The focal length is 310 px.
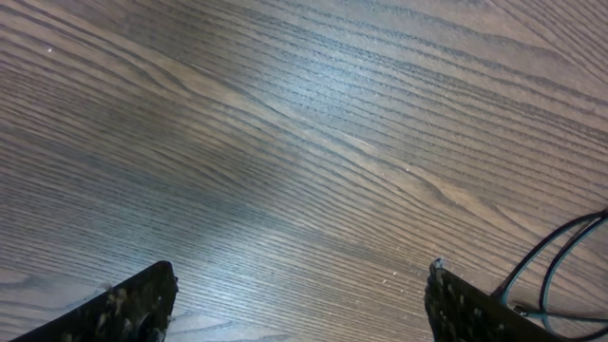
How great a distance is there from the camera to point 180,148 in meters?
0.192

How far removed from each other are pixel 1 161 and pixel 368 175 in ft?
0.737

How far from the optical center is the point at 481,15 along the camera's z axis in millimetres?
206

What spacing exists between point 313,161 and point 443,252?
137mm

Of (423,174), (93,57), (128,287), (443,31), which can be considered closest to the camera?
(128,287)

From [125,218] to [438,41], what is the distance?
236 millimetres

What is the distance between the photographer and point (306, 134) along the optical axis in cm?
20.5

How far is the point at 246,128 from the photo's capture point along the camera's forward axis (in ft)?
0.646

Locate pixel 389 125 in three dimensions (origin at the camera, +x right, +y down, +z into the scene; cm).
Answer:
(5.8, -3.2, 21.5)

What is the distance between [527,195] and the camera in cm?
25.5

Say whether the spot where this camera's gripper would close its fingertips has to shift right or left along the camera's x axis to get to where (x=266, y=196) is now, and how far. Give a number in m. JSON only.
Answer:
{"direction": "left", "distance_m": 0.026}

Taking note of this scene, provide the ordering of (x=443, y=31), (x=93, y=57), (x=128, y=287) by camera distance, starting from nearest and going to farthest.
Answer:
(x=128, y=287), (x=93, y=57), (x=443, y=31)

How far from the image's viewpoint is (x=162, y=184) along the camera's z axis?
7.73 inches

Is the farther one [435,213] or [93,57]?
[435,213]

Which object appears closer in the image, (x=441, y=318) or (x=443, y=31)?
(x=441, y=318)

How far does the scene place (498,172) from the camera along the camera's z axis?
0.243 m

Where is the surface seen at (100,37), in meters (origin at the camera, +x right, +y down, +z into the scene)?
(-0.113, -0.074, 0.169)

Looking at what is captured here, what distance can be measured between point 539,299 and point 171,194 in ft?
1.120

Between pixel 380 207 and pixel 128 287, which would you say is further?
pixel 380 207

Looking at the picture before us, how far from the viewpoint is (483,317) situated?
0.068m

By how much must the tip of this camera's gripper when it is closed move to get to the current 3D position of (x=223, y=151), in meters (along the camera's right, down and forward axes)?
(-0.051, -0.047, 0.103)

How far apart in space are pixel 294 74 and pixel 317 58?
1.8 centimetres

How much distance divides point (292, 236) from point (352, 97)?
0.348 ft

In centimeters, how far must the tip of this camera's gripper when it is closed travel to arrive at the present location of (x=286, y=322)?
17.2

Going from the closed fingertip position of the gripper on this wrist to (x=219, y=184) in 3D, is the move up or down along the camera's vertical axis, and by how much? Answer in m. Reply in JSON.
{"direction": "up", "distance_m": 0.025}

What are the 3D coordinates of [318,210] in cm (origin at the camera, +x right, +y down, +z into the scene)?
(1.0, 2.8, 22.2)

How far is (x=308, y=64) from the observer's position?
0.193 m
